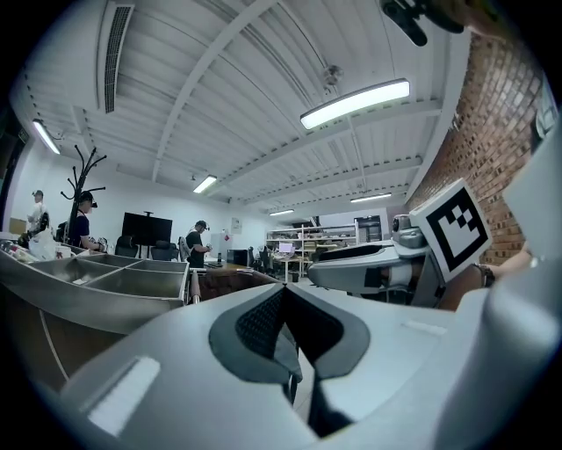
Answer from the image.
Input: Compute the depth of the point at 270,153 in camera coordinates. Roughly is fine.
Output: Roughly 2.6 m.
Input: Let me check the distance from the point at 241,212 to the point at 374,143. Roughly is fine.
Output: ~4.4 m
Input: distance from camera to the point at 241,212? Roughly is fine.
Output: Approximately 4.7 m.
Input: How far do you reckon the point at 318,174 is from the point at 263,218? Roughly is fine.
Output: Roughly 2.7 m.
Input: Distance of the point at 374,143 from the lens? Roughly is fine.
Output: I'd estimate 2.2 m.
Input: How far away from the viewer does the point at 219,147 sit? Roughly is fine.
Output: Maybe 2.3 m.
